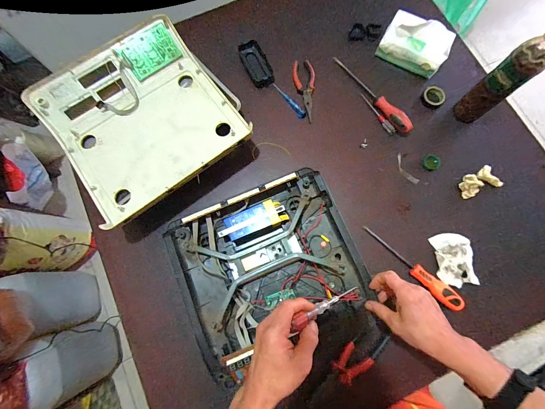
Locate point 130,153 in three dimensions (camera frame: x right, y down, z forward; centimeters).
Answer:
(-29.3, -10.5, 55.2)

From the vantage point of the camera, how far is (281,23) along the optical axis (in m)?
0.659

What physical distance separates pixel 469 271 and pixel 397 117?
0.344 meters

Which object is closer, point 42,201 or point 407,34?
point 407,34

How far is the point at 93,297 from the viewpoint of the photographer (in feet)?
3.790

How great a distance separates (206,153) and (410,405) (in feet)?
1.965

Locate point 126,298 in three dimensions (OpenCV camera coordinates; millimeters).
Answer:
(-285, 185, 519)

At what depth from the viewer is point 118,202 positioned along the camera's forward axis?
0.530m

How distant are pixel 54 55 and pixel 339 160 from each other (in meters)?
1.187

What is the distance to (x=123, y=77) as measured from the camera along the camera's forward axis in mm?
591

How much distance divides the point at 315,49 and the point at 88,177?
58.5 centimetres

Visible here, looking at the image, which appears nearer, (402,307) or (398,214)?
(402,307)

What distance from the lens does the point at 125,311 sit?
51.2 cm

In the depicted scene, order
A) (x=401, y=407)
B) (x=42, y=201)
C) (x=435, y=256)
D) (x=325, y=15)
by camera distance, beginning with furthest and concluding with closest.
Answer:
1. (x=42, y=201)
2. (x=325, y=15)
3. (x=435, y=256)
4. (x=401, y=407)

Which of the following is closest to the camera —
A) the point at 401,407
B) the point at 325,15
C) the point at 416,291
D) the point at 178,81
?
the point at 416,291

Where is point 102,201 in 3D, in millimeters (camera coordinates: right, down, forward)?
(-333, -5, 525)

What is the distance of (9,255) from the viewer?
0.916 metres

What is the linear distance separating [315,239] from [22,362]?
3.057 feet

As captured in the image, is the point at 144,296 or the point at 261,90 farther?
the point at 261,90

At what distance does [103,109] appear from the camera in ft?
1.920

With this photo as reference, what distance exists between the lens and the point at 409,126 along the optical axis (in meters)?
0.574

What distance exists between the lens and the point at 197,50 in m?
0.627

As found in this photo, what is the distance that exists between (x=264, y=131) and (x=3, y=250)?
0.978 meters
